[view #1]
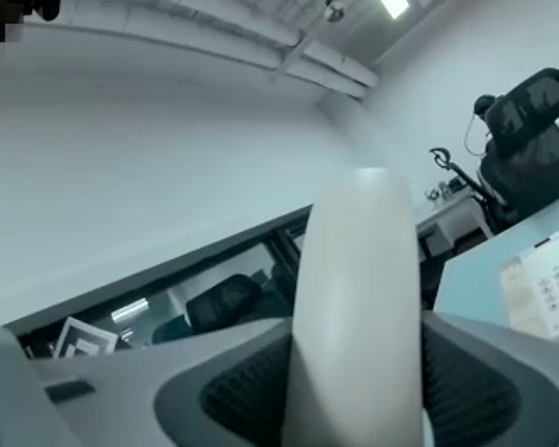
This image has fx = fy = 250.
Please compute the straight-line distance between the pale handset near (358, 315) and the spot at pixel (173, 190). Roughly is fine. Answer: 1.6 m
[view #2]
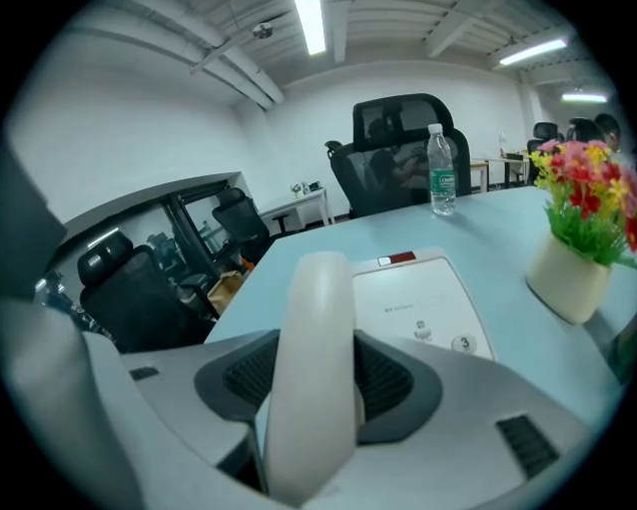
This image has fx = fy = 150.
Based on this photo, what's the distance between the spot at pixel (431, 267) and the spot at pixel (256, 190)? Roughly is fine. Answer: 2.5 m
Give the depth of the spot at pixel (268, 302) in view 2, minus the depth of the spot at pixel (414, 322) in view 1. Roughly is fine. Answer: 0.2 m
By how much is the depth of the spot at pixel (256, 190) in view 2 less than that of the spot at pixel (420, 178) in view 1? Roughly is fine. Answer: 0.6 m
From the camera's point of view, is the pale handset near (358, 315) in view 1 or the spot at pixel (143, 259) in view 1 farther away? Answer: the spot at pixel (143, 259) in view 1
